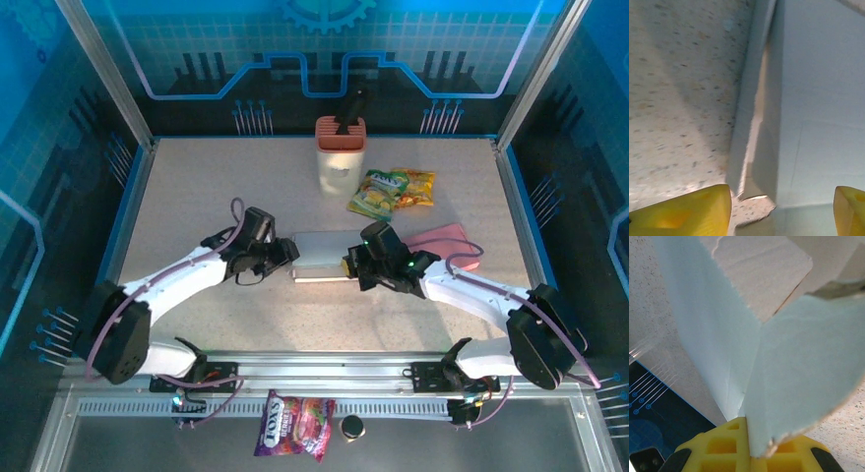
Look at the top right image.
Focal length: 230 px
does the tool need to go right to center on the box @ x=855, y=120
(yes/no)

Yes

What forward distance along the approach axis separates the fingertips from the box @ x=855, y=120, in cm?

6.2 centimeters

